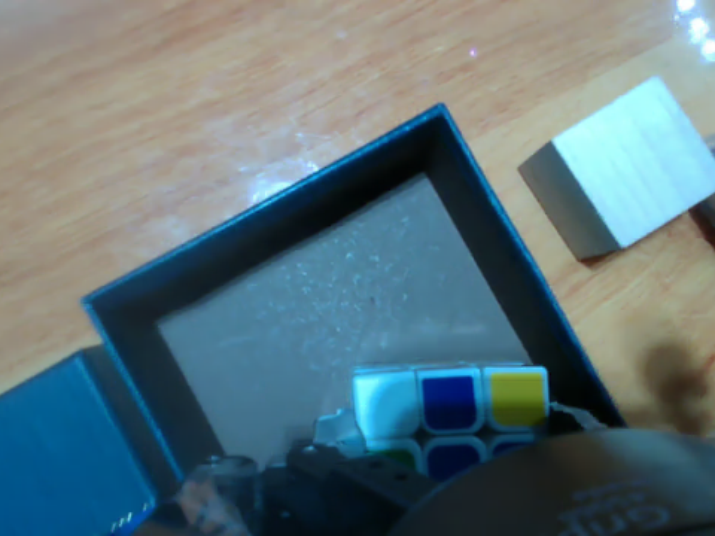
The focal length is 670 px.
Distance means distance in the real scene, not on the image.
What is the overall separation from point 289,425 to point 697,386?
0.601 ft

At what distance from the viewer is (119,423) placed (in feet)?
0.890

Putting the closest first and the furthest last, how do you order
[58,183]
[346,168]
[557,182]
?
1. [346,168]
2. [557,182]
3. [58,183]

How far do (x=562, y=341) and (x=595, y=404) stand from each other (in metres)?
0.026

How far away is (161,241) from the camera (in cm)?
30.6

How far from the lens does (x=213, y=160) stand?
0.308 meters

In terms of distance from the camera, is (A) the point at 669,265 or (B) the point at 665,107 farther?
(A) the point at 669,265

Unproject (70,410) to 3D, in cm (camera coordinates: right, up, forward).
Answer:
(-11.6, -5.8, 26.9)

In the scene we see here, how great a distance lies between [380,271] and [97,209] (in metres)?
0.133

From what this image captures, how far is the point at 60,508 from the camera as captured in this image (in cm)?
26.8

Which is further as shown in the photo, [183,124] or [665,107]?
[183,124]

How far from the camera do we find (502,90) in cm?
31.3

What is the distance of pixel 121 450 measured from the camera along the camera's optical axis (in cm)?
26.9

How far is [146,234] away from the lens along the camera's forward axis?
1.003 feet

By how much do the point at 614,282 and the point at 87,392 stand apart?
0.764 feet

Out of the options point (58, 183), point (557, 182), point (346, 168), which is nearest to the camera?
point (346, 168)

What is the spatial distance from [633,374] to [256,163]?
195 mm

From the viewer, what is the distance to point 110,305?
0.245 metres

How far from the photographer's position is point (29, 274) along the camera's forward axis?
0.304m

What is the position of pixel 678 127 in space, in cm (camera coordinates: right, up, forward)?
(12.1, 5.3, 26.2)

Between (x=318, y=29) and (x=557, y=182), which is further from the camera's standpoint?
(x=318, y=29)

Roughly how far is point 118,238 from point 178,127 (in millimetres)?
58

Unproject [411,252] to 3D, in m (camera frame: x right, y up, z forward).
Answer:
(0.025, 0.007, 0.306)
